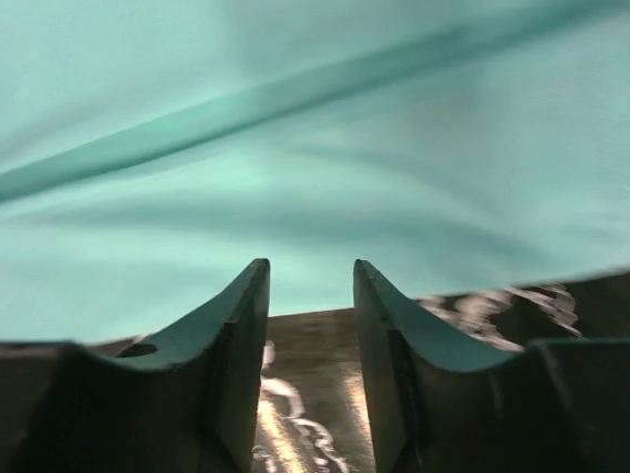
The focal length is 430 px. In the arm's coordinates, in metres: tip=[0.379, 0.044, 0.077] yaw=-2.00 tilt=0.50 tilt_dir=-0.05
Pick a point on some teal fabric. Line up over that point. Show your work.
Teal fabric: at (182, 113)
Where the gripper would land: (339, 197)
Gap right in the picture ≈ -0.077 m
Gap up in the picture ≈ 0.039 m
Picture right, in the arm's axes = (cos(yaw), sin(yaw)) = (cos(-2.00), sin(-2.00)) = (-0.416, -0.909)
Picture up, in the arm's axes = (-sin(yaw), cos(yaw)) = (0.909, -0.416)
Move = gap right × picture right + gap up × picture up = -0.077 × (-0.416, -0.909) + 0.039 × (0.909, -0.416) = (0.067, 0.054) m
Target = tip + move = (0.379, 0.044) + (0.067, 0.054) = (0.446, 0.098) m
Length of the move = √(0.067² + 0.054²) = 0.086 m
Lined up before the move (within 0.02 m)? 0.086 ≥ 0.02, so no
